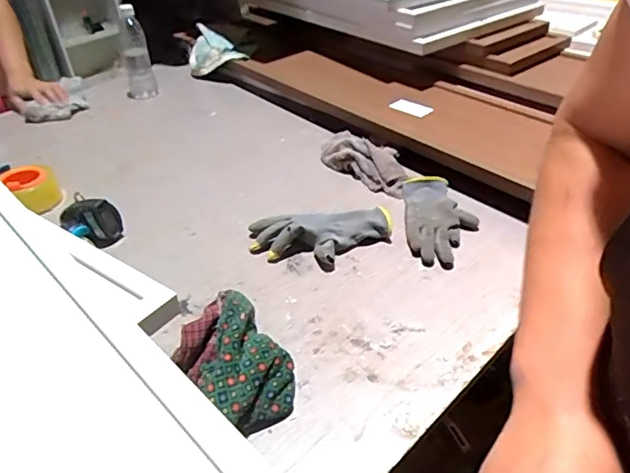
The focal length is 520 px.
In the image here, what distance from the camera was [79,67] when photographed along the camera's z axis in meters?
2.166

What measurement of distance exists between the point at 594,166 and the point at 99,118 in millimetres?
942

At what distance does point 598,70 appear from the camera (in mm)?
338

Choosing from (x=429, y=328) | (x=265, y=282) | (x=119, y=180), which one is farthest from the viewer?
(x=119, y=180)

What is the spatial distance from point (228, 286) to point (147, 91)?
625 millimetres

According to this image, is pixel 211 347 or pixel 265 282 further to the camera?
pixel 265 282

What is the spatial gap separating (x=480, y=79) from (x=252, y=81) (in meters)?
0.464

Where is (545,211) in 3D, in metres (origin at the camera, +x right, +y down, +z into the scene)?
(0.166, -0.018, 0.374)

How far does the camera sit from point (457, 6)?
100.7 cm

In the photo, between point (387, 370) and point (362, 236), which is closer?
point (387, 370)

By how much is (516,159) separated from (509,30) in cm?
32.4

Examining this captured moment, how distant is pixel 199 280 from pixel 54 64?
1.795 metres

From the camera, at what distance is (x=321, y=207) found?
32.90 inches

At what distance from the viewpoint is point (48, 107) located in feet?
3.281

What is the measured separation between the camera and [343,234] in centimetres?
73.2

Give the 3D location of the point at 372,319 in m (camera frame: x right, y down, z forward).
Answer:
(0.070, 0.101, 0.630)

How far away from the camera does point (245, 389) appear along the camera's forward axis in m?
0.502

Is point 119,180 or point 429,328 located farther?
point 119,180

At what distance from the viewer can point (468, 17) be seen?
3.336ft

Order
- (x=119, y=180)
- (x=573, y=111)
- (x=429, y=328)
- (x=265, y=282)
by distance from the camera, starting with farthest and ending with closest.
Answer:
1. (x=119, y=180)
2. (x=265, y=282)
3. (x=429, y=328)
4. (x=573, y=111)

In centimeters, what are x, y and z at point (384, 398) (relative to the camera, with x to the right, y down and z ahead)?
(7.2, 16.8, 54.0)

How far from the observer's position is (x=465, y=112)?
98.9cm

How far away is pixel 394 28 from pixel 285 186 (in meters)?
0.373
